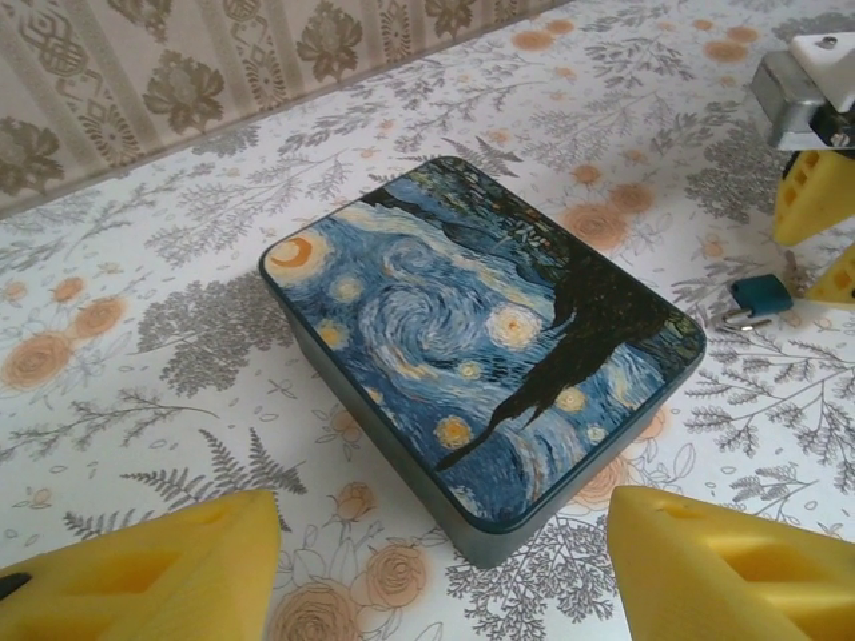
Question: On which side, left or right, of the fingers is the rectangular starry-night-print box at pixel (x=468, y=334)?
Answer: Right.

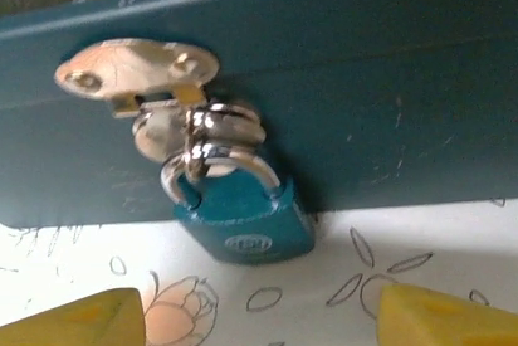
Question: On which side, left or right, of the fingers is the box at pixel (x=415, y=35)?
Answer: Right.

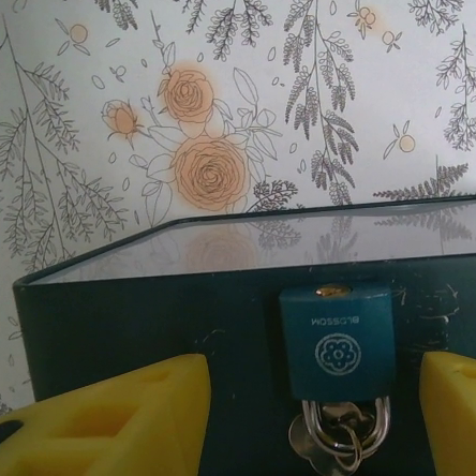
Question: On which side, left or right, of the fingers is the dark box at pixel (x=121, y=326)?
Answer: Left.

